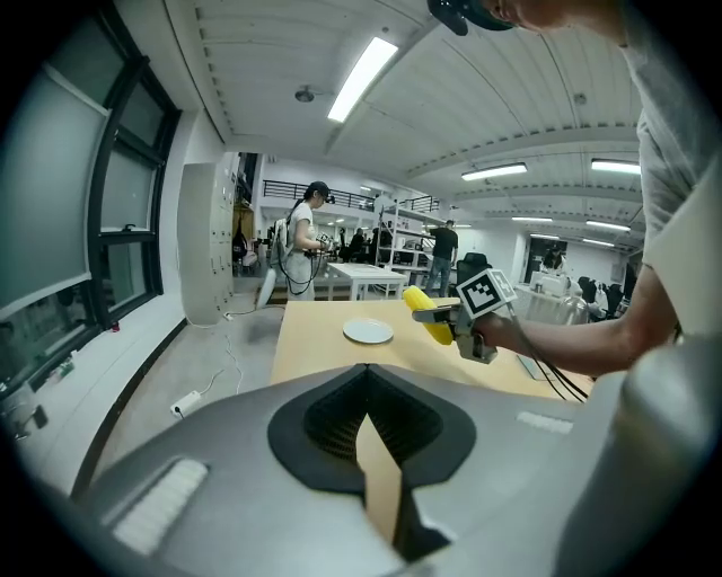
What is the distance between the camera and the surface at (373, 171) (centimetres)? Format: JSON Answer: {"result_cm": 312.7}
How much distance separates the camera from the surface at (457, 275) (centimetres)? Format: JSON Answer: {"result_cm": 223.7}
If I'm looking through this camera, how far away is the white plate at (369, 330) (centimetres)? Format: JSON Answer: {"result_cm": 49.9}
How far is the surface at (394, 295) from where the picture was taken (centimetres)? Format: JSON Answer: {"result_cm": 356.0}
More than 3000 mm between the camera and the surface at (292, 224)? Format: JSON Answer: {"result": false}
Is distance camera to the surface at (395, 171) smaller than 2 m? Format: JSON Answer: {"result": false}
